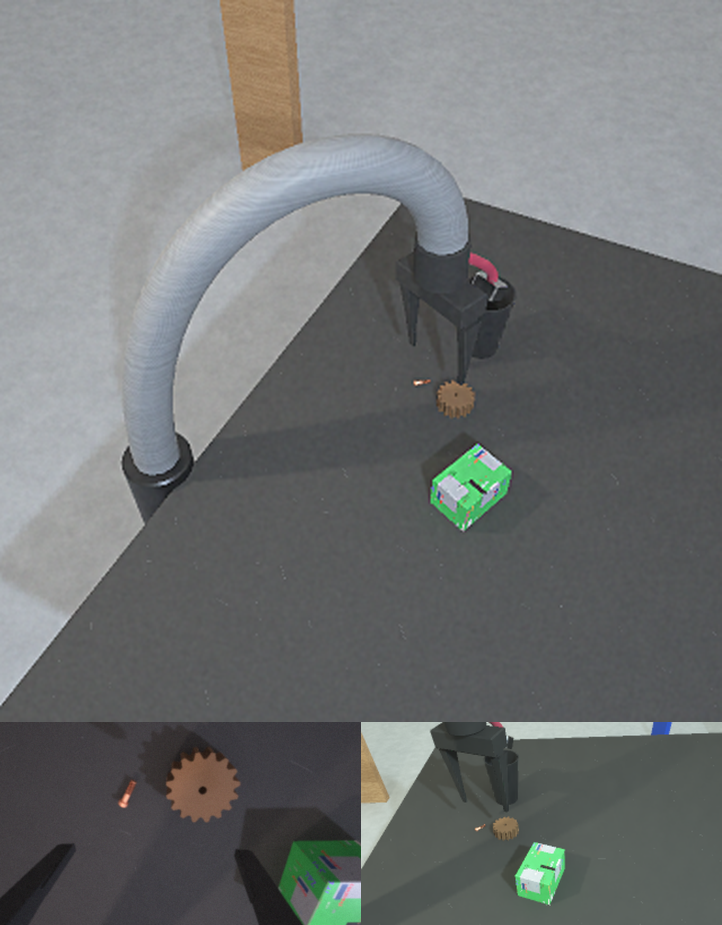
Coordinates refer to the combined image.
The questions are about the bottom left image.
Sighting down the gripper, is the bolt within 5 cm of that line?
Answer: Yep.
In 3D, how far are the fingertips from the gear?
Answer: 6 cm.
Looking at the gripper, is the box off to its left or its right?
Answer: Right.
How much further along its pointing direction must the tool tip go to reach the level of the bolt?
Answer: 6 cm.
From the tips of the fingers, how far forward along the approach axis is the box?
Answer: 2 cm.
